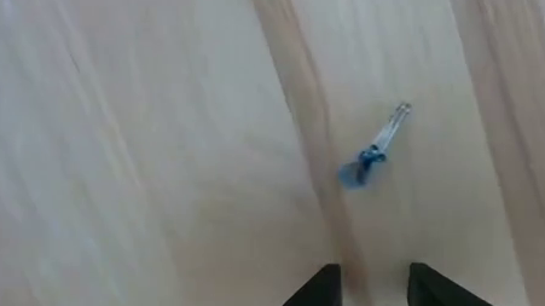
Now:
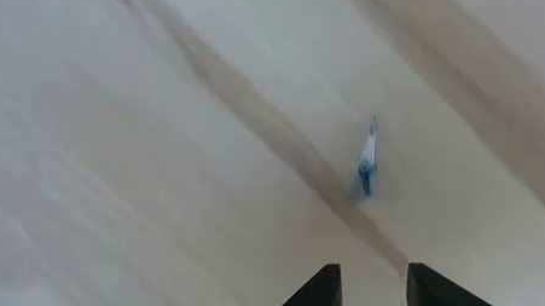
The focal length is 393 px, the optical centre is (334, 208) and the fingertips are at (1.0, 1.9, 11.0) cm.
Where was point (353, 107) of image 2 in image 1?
[390, 86]
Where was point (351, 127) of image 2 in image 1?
[375, 105]
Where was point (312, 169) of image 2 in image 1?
[314, 136]
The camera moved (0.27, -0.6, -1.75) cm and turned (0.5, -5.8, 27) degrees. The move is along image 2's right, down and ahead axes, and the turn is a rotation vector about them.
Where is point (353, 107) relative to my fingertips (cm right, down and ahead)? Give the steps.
Match in image 1: (390, 86)
Lens distortion: small
Corrected for the turn = (390, 86) rotated by (-0.5, 5.8, -27) degrees = (368, 67)
Parallax in y = 67 - 107 = -40 px
Pixels from centre = 67 - 208 = -141 px
Depth = (focal length * move down - pixels from centre * move ahead) / parallax = (393 * (-0.6) - (-141) * (-1.75)) / (-40) = (-235.8 - 246.75) / (-40) = -482.55 / (-40) = 12.1 cm
Right of the camera = (x - centre x) * depth / focal length = (353 - 334) * 12.1 / 393 = 0.6 cm
Down from the camera = (y - centre y) * depth / focal length = (107 - 208) * 12.1 / 393 = -3.1 cm
From the fingertips = (right, down, depth) - fingertips = (0.6, -3.1, 12.1) - (1.0, 1.9, 11.0) = (-0.4, -5.0, 1.1) cm
If I closed now, would that point be between the fingertips? no
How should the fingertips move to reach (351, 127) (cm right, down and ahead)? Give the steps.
Match in image 1: (375, 105)
Lens distortion: small
Corrected for the turn = (375, 105) rotated by (-0.5, 5.8, -27) degrees = (363, 91)
Parallax in y = 91 - 127 = -36 px
Pixels from centre = 91 - 208 = -117 px
Depth = (focal length * move down - pixels from centre * move ahead) / parallax = (393 * (-0.6) - (-117) * (-1.75)) / (-36) = (-235.8 - 204.75) / (-36) = -440.55 / (-36) = 12.2 cm
Right of the camera = (x - centre x) * depth / focal length = (351 - 334) * 12.2 / 393 = 0.5 cm
Down from the camera = (y - centre y) * depth / focal length = (127 - 208) * 12.2 / 393 = -2.5 cm
From the fingertips = (right, down, depth) - fingertips = (0.5, -2.5, 12.2) - (1.0, 1.9, 11.0) = (-0.5, -4.4, 1.2) cm
If I closed now, would that point be between the fingertips? no
